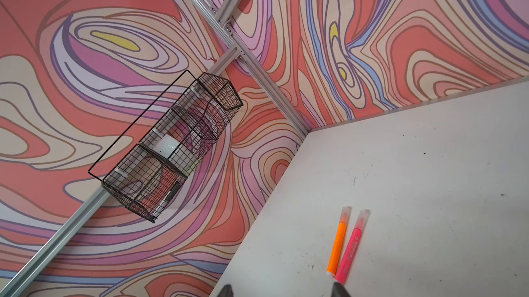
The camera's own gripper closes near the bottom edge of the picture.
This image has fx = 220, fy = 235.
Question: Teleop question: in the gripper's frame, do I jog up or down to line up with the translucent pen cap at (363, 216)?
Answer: Down.

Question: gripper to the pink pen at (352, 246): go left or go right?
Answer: Right.

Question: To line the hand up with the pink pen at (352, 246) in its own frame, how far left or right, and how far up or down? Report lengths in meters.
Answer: Right by 0.128 m; down by 0.201 m.

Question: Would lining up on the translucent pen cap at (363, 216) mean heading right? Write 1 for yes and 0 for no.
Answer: 1

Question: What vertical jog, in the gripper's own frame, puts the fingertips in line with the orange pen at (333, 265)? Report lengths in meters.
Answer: Down by 0.232 m.

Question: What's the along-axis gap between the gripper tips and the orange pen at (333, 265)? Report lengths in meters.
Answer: 0.222 m.

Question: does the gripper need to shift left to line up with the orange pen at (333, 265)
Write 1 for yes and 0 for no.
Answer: 0

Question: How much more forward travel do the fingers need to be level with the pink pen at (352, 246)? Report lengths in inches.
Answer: 9.2 in.

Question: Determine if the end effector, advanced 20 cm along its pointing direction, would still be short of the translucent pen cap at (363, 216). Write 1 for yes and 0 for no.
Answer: 1

